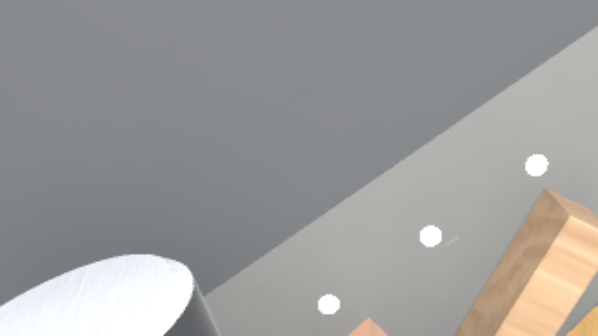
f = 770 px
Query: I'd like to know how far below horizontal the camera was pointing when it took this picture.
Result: about 72 deg
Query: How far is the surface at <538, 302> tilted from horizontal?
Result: about 0 deg
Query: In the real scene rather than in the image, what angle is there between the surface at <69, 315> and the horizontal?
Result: about 90 deg
